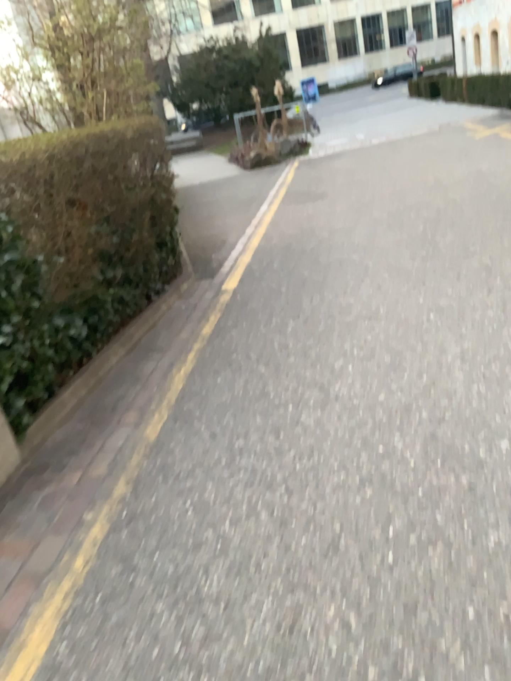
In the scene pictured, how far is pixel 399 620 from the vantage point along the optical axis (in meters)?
1.61

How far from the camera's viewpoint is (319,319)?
3938 mm

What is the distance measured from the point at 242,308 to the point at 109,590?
2789 millimetres

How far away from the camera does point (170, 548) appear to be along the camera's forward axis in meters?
2.11

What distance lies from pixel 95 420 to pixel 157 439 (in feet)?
1.69

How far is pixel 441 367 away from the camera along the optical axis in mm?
2912

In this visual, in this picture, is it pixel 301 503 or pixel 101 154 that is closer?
pixel 301 503

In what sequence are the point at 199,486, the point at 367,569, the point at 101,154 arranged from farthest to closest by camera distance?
the point at 101,154
the point at 199,486
the point at 367,569

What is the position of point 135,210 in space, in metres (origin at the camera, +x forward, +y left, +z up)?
(4.43, 0.92, 0.95)

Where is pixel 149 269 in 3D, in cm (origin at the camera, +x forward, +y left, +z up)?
(472, 87, 53)

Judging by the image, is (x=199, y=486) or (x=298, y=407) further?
(x=298, y=407)

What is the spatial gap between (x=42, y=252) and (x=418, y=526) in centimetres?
242

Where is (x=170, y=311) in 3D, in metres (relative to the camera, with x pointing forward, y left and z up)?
(4.72, 0.69, 0.18)

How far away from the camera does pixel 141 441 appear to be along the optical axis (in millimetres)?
2902

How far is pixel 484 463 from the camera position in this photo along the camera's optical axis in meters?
2.16

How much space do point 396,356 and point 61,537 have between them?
1905mm

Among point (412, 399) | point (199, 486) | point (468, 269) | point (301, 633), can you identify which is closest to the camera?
point (301, 633)

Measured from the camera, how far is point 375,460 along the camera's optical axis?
232cm

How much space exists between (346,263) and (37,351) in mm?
2837

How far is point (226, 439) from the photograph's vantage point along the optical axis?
8.99 ft

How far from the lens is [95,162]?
3.74m

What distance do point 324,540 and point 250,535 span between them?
0.28m

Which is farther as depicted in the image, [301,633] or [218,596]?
[218,596]
